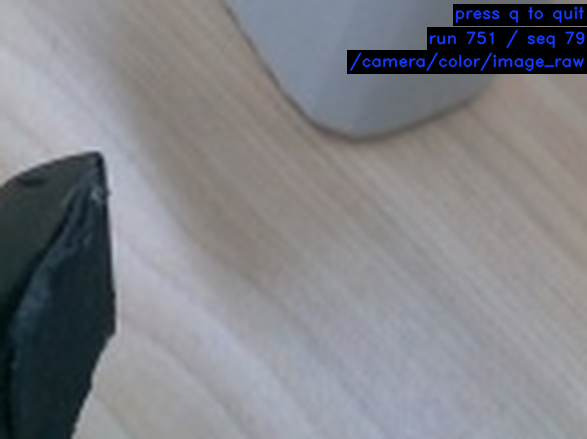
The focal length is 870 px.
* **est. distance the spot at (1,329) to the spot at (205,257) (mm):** 144
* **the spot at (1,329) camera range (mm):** 68
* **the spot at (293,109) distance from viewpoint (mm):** 237
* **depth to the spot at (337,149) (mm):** 234
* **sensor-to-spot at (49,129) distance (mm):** 217
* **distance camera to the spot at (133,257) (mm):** 207
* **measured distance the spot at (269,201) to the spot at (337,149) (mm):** 26
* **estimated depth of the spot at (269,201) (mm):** 223
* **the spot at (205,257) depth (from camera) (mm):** 212
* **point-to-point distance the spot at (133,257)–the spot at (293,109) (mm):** 62
